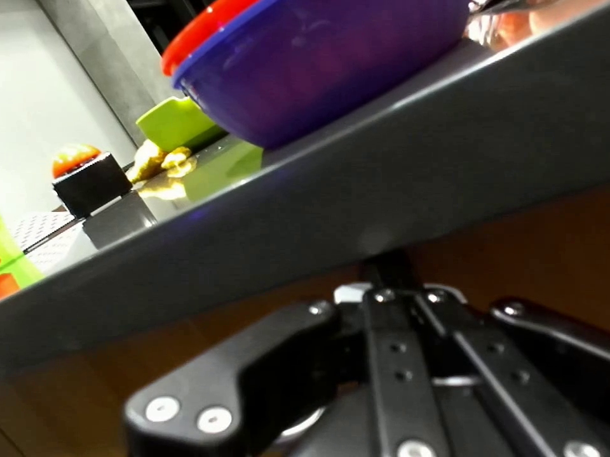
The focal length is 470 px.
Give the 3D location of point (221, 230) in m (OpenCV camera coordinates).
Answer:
(-0.029, 0.001, 0.160)

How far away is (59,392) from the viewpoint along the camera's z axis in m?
0.30

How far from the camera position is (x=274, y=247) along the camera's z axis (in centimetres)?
15.6

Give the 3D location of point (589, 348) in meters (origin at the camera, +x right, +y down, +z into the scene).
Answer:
(0.064, 0.027, 0.106)

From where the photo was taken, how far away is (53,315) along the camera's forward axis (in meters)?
0.22

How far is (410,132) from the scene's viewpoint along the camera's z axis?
0.12m

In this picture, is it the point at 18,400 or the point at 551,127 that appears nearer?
the point at 551,127

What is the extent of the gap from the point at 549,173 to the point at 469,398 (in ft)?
0.20

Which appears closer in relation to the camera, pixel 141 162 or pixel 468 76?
pixel 468 76

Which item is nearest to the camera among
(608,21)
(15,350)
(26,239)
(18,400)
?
(608,21)

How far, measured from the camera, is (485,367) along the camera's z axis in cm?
9.2

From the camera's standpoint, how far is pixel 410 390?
0.277 ft

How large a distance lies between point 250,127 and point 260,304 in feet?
0.24

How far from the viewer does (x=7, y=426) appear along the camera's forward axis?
0.34 m

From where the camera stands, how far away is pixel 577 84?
0.10 m

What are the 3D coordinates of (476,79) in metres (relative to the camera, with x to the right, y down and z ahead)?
(0.041, -0.036, 0.112)

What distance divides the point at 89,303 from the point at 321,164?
0.437 feet

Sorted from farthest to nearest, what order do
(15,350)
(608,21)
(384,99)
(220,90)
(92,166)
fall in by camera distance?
(92,166) → (15,350) → (220,90) → (384,99) → (608,21)

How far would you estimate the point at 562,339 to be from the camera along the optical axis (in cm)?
10.9

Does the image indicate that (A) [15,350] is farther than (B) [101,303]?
Yes

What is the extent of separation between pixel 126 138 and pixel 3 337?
4.38 metres

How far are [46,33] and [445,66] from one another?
4.45 meters
